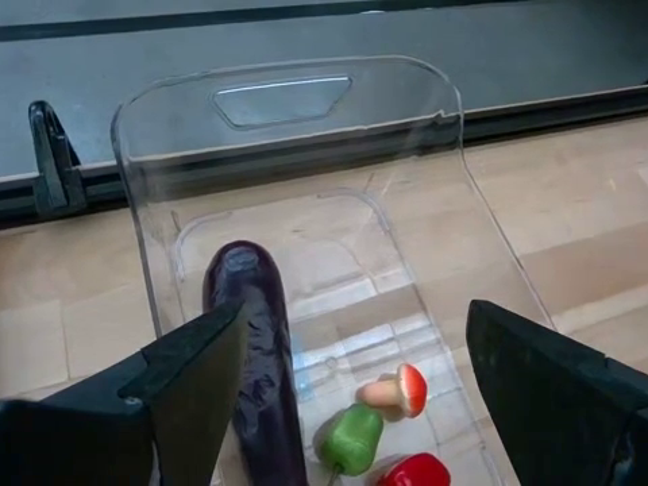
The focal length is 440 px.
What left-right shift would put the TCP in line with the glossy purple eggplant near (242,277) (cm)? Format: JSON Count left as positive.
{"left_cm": 5.0}
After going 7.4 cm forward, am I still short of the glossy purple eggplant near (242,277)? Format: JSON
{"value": true}
